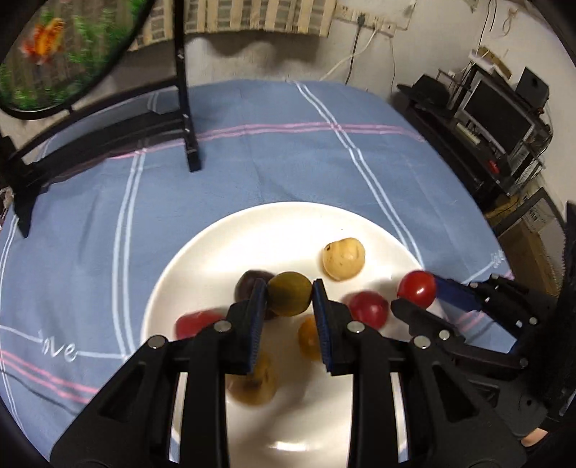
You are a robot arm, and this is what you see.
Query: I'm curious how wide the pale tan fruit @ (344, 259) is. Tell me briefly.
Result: 4.0 cm wide.
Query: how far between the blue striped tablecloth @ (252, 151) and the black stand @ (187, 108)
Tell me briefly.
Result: About 11.1 cm, straight-line.
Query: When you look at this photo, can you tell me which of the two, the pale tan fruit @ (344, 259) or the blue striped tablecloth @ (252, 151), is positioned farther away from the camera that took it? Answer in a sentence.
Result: The blue striped tablecloth, it's more distant.
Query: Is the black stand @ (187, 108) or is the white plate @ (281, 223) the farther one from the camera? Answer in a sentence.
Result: The more distant is the black stand.
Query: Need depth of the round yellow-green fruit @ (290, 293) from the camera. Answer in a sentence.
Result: Its depth is about 11.4 cm.
